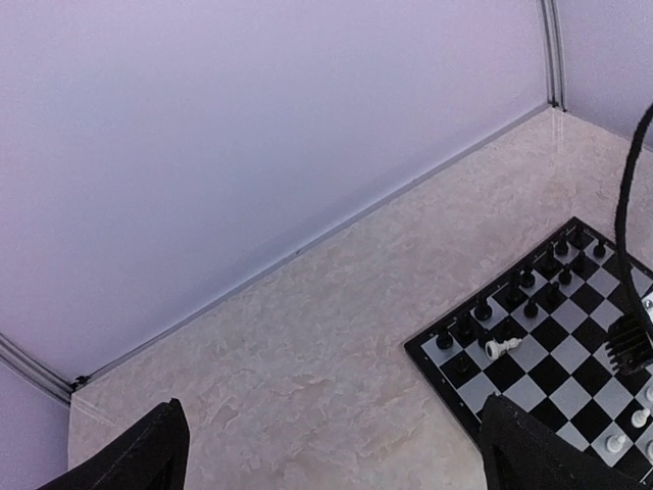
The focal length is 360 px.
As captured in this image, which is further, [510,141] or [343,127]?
[510,141]

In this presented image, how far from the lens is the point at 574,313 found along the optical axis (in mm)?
310

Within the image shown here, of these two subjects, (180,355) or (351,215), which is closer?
(180,355)

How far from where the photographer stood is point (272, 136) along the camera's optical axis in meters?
0.491

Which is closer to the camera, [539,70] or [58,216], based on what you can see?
[58,216]

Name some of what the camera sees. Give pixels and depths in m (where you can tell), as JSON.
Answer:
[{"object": "board", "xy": [571, 351], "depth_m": 0.286}, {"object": "black cable", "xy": [628, 163]}]

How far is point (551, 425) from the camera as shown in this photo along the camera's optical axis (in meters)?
0.249

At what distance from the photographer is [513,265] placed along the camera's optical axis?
384mm

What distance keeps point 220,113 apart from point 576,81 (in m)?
0.694

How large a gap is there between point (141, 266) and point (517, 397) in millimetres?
532

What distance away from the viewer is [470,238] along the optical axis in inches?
18.07

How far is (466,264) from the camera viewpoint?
0.431 metres

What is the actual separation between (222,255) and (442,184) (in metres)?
0.370

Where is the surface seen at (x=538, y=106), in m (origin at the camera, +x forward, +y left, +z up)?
(0.647, -0.454, 0.299)

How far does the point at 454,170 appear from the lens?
0.570m

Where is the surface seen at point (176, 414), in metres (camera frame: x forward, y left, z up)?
(0.089, 0.043, -0.048)

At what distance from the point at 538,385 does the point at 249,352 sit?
351 millimetres

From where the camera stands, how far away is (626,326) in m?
0.160
